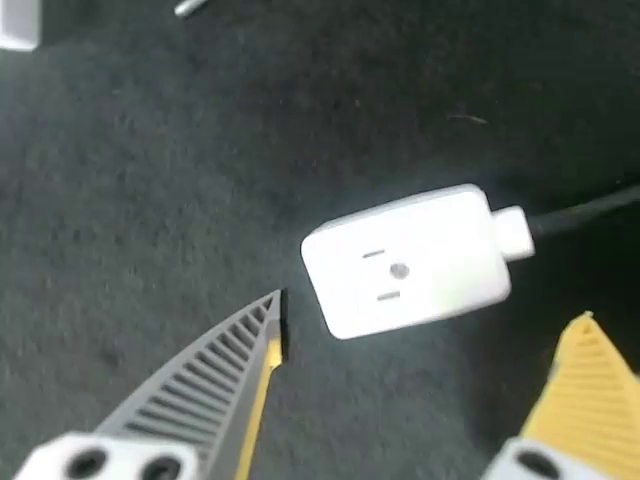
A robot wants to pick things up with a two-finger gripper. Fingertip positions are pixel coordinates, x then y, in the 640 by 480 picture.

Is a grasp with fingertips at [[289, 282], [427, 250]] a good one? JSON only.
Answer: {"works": false, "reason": "finger_hits_object"}

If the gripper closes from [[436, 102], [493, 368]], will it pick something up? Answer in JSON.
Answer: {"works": true}

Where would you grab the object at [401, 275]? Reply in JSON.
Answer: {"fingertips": [[387, 161], [447, 336]]}

